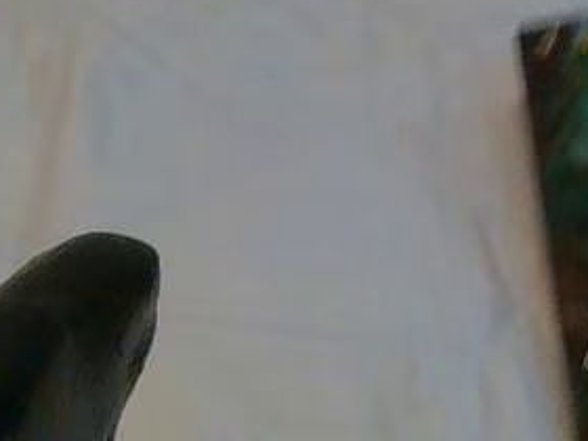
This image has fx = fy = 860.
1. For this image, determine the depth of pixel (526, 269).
0.281 m
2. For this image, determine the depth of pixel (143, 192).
0.319 m
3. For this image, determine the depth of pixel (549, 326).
0.266 m
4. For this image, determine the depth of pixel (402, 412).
0.250 m
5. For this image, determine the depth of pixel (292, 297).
0.281 m
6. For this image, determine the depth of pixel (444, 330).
0.267 m
